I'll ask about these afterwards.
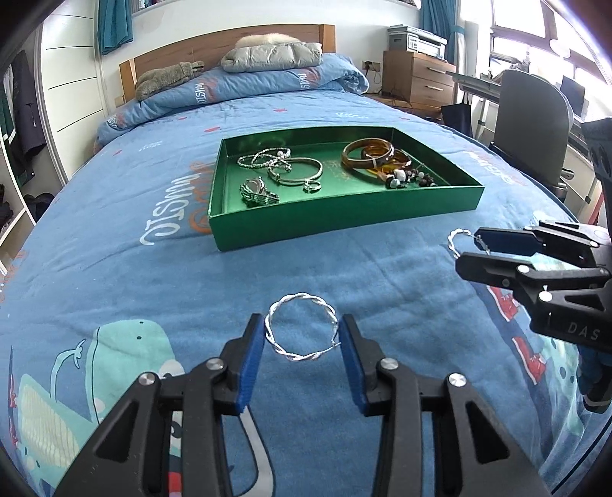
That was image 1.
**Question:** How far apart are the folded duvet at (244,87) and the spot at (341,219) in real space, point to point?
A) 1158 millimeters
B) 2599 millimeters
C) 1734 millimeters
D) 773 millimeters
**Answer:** A

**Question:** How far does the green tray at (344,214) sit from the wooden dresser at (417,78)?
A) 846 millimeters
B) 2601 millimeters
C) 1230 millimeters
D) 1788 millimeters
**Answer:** D

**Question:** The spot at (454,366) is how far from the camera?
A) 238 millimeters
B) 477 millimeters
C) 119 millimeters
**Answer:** C

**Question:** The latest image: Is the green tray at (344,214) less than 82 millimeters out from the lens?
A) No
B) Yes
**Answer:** A

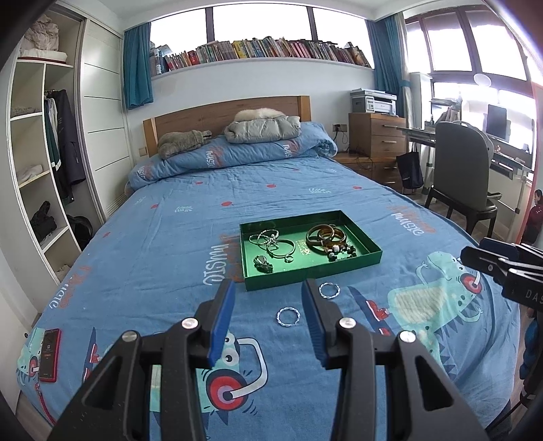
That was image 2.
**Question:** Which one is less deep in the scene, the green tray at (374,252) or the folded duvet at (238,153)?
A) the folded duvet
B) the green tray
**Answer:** B

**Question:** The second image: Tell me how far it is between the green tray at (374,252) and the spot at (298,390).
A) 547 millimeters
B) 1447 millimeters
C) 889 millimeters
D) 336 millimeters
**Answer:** D

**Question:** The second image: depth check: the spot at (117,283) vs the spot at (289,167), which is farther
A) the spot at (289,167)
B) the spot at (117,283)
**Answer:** A

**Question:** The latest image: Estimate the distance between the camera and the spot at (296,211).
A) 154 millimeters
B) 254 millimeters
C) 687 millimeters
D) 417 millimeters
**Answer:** C

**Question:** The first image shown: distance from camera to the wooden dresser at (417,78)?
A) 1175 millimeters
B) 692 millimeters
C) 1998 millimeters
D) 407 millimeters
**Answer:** A

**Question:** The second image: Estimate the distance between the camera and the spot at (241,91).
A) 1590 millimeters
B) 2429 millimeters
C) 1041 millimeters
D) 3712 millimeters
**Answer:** A

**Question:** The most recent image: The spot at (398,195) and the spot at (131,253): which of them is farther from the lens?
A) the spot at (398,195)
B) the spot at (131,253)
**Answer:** A

